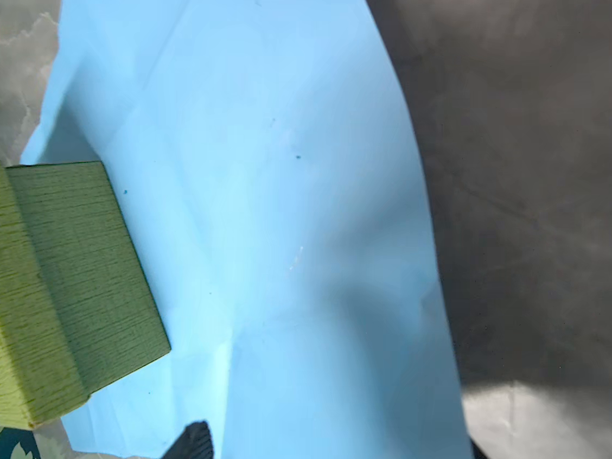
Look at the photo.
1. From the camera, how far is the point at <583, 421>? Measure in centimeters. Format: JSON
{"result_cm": 9.0}
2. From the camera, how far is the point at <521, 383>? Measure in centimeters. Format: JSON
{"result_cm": 9.8}
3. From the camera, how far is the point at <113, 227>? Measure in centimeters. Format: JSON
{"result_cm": 22.6}
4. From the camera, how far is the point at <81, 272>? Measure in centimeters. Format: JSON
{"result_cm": 21.0}
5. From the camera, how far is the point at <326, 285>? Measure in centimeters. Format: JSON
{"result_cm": 13.3}
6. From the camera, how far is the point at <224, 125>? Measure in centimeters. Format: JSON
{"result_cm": 14.8}
